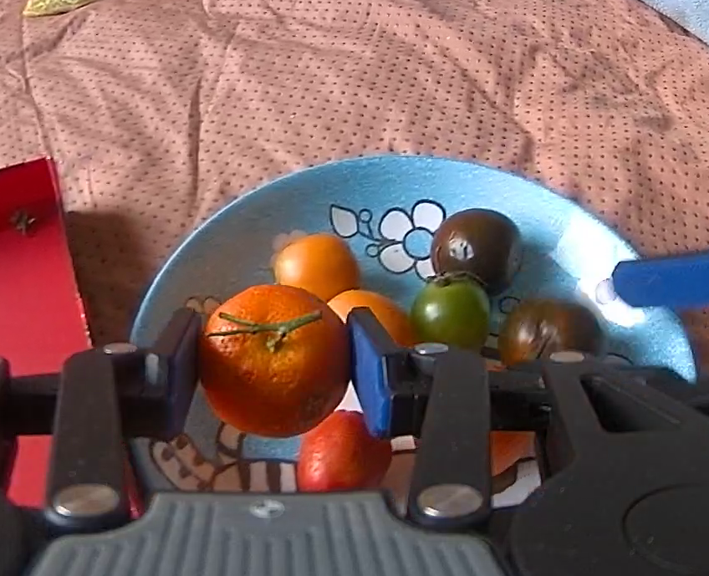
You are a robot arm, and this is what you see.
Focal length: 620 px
Q1. At which pixel can you see the blue plate, and how far away, in cm?
A1. x=635, y=325, 23.3 centimeters

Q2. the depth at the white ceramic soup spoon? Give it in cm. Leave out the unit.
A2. Not in view.

Q3. Estimate the camera's range to the stemmed mandarin. Give it in cm. Leave out the unit.
A3. 13.7

